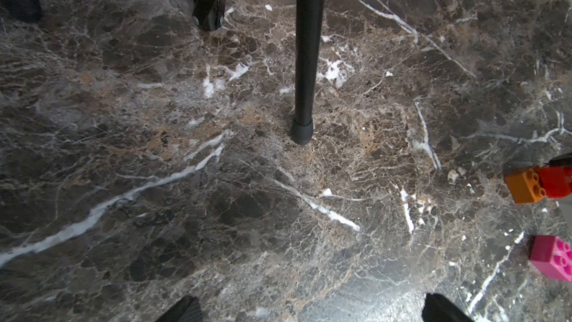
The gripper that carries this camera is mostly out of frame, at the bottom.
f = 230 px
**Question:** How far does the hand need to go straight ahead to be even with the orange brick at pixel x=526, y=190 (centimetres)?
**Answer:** 15.2 cm

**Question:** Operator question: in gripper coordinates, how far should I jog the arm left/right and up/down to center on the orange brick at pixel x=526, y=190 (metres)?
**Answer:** right by 0.235 m, then down by 0.040 m

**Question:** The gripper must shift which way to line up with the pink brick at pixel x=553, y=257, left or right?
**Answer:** right

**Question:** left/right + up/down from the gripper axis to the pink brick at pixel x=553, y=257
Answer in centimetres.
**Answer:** right by 25.2 cm, then down by 9.2 cm

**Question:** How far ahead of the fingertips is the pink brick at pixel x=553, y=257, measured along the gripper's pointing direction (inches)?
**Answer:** 4.4 in

